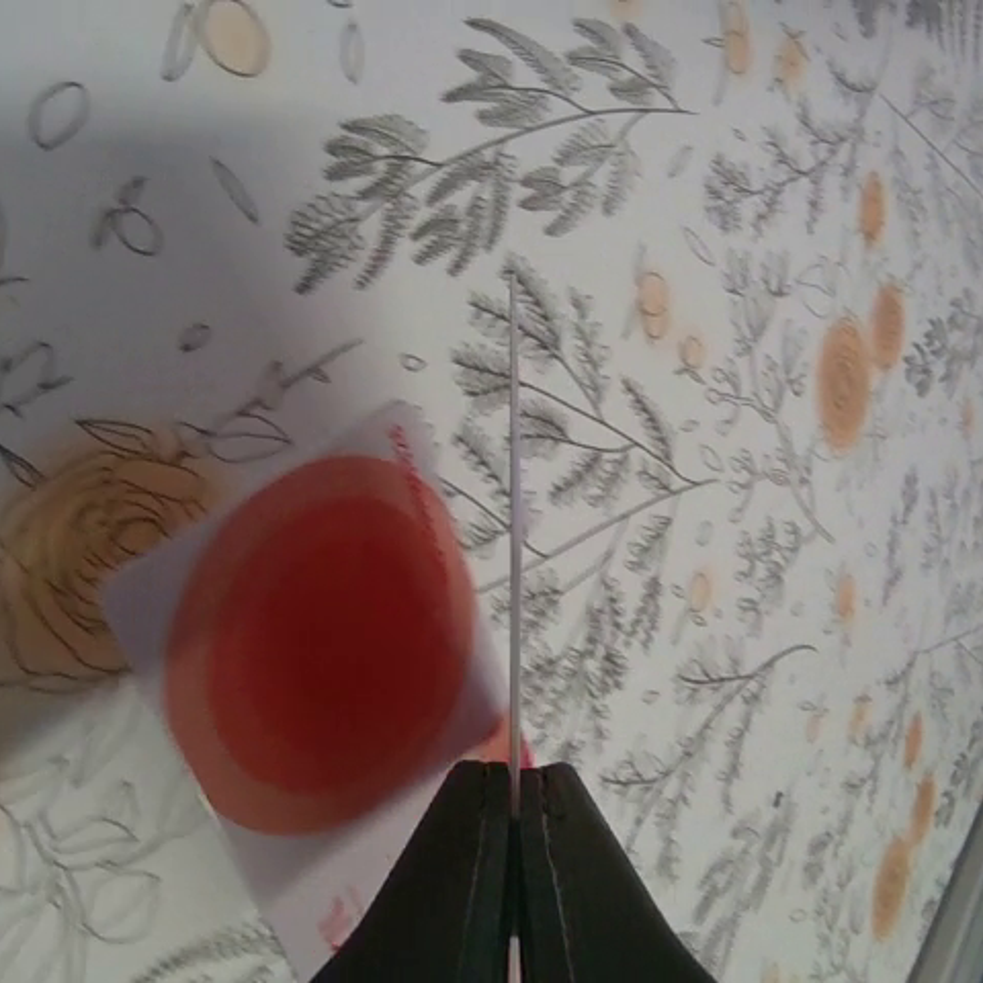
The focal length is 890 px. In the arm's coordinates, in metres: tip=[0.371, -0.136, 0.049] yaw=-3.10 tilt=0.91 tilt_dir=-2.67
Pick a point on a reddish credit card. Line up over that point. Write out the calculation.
Reddish credit card: at (318, 664)
Where the gripper would land: (290, 722)
Error right in the picture ≈ 0.004 m
Error up in the picture ≈ 0.008 m
Picture right, in the arm's axes = (cos(yaw), sin(yaw)) = (cos(-3.10), sin(-3.10)) = (-0.999, -0.042)
Picture up, in the arm's axes = (-sin(yaw), cos(yaw)) = (0.042, -0.999)
Move = error right * picture right + error up * picture up = 0.004 * (-0.999, -0.042) + 0.008 * (0.042, -0.999) = (-0.004, -0.008) m
Goal = tip + move = (0.371, -0.136) + (-0.004, -0.008) = (0.367, -0.144) m
Length of the move = sqrt((-0.004)^2 + (-0.008)^2) = 0.009 m
Lined up to begin with (within 0.02 m)? 0.009 < 0.02, so yes
